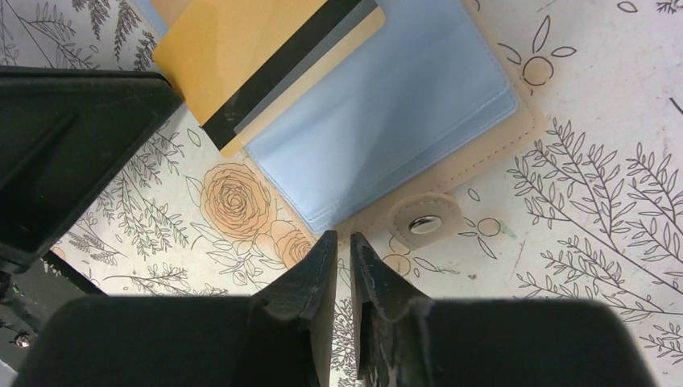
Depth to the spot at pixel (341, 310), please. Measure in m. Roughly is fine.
Somewhere near 0.17 m.
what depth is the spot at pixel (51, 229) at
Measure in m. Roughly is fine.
Looks like 0.13 m.
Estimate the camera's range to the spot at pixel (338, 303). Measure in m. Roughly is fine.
Maybe 0.17 m.
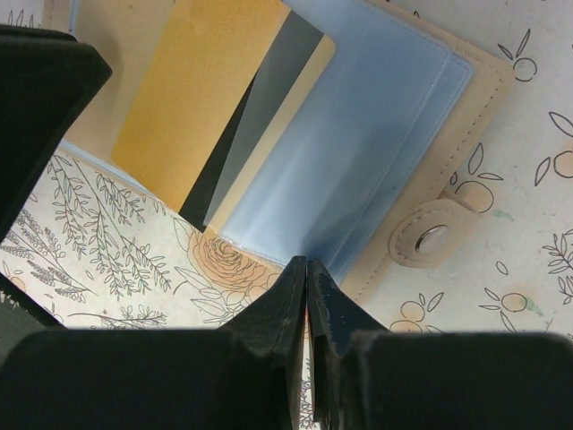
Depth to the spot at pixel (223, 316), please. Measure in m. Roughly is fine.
Somewhere near 0.18 m.
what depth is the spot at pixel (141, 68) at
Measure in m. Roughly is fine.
Looks like 0.14 m.
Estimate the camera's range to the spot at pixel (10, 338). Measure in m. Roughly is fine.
Maybe 0.24 m.
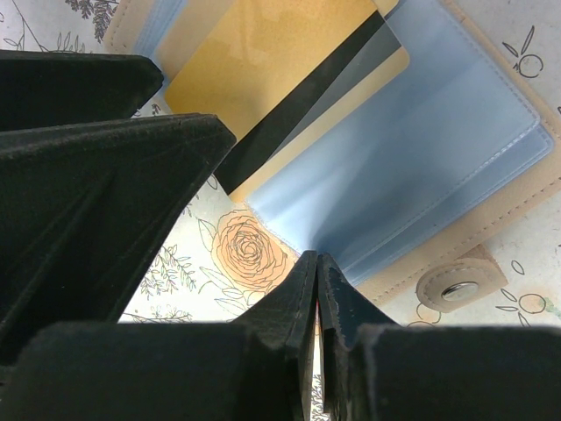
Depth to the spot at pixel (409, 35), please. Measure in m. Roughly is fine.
Somewhere near 0.11 m.
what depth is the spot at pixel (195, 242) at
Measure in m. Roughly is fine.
Looks like 0.18 m.
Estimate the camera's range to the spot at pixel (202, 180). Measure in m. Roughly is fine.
Maybe 0.12 m.
